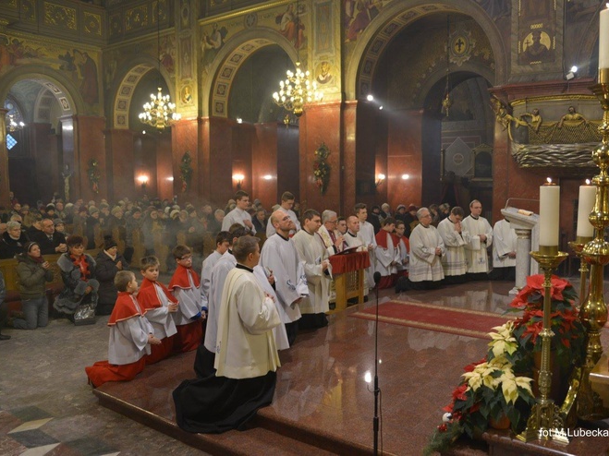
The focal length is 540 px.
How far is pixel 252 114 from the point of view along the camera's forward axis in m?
20.7

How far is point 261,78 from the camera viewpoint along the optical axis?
2055cm

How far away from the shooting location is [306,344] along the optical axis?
23.1 ft

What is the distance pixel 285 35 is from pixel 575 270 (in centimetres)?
990

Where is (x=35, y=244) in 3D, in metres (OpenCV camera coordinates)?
(-4.44, 0.27, 8.92)

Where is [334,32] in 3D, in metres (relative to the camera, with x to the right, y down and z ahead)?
(0.81, -5.19, 14.35)

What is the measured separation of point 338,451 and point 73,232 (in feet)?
42.0

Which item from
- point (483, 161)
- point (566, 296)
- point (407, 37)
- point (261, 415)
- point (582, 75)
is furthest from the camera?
point (483, 161)

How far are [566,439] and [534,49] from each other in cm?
971

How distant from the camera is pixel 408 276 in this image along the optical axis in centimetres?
1052

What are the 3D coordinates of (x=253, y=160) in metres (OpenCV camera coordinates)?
(-2.01, -2.69, 21.44)

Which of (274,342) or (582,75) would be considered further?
(582,75)

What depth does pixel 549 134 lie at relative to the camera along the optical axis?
10.5 meters

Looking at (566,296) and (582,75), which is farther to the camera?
(582,75)

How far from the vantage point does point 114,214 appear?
15.4 metres

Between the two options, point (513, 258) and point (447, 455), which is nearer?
point (447, 455)

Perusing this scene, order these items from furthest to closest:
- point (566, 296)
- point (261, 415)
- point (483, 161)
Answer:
1. point (483, 161)
2. point (261, 415)
3. point (566, 296)

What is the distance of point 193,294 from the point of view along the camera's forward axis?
23.9 feet

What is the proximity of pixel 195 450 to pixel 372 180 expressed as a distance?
1138cm

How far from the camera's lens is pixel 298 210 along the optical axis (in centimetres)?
1572

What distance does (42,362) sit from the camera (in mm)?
7290

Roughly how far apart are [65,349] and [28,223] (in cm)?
963

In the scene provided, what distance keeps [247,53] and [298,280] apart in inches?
490
